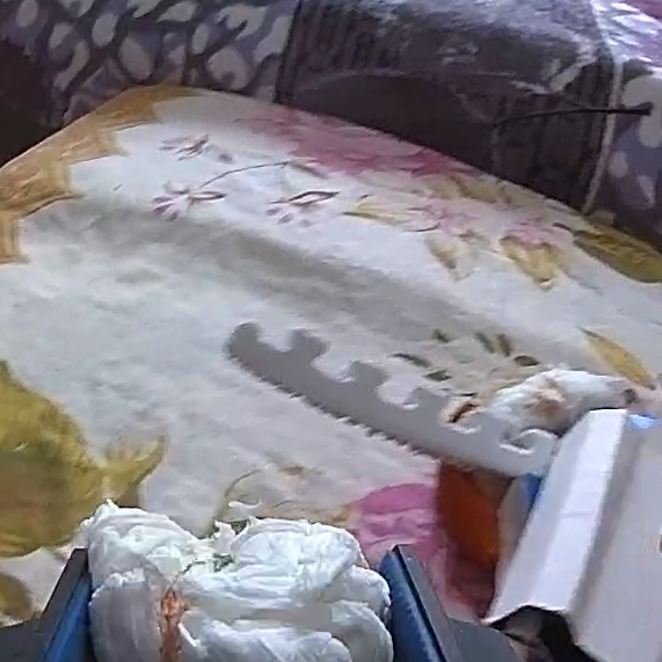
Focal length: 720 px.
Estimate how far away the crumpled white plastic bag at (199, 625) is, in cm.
10.3
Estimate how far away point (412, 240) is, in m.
0.410
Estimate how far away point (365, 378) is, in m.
0.290
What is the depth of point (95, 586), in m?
0.103
